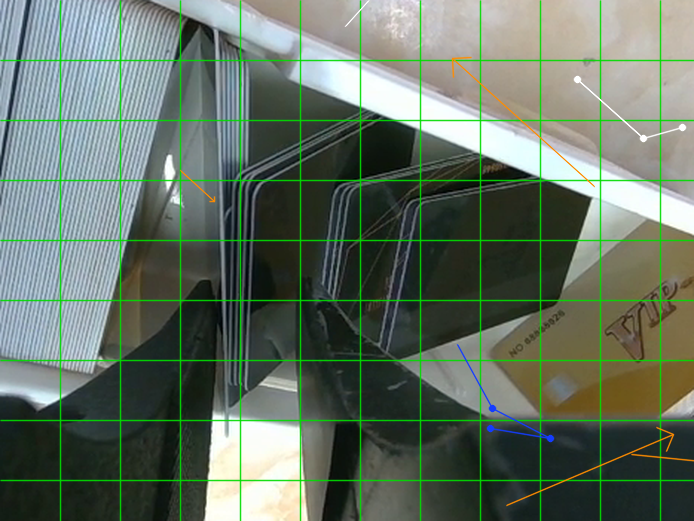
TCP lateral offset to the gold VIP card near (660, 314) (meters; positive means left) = -0.134
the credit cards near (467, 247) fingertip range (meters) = 0.072
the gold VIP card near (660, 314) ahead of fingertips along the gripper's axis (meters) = 0.029
